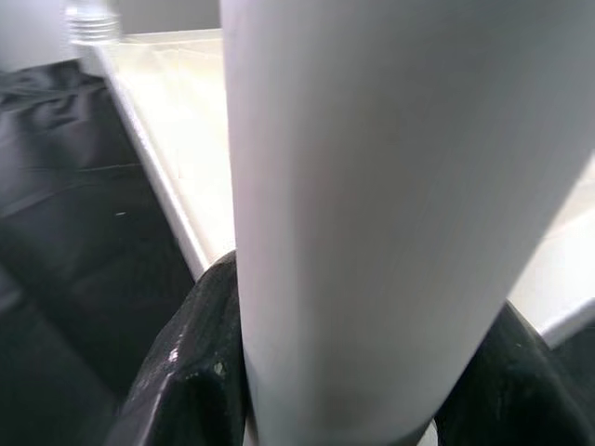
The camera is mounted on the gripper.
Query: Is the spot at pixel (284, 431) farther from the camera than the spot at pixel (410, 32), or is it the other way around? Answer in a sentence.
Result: Of the spot at pixel (284, 431) and the spot at pixel (410, 32), the camera is farther from the spot at pixel (284, 431).
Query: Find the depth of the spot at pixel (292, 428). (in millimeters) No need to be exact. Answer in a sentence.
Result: The camera is separated from the spot at pixel (292, 428) by 62 millimeters.
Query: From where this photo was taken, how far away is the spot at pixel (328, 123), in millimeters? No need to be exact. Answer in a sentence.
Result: Relative to the camera, the spot at pixel (328, 123) sits at a depth of 47 millimeters.
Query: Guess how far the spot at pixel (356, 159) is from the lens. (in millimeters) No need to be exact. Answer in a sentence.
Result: The distance from the camera to the spot at pixel (356, 159) is 49 millimeters.
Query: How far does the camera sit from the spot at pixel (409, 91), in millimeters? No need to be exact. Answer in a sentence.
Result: The camera sees the spot at pixel (409, 91) at a depth of 44 millimeters.
